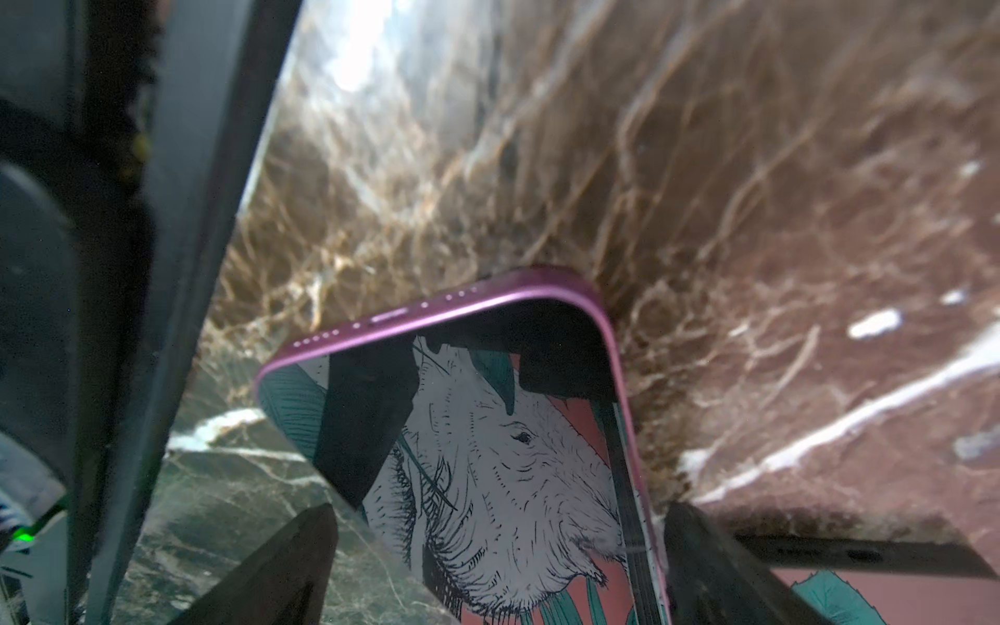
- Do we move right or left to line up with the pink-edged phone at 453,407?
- left
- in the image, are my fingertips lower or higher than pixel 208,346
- lower
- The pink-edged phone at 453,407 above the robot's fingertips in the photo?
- yes
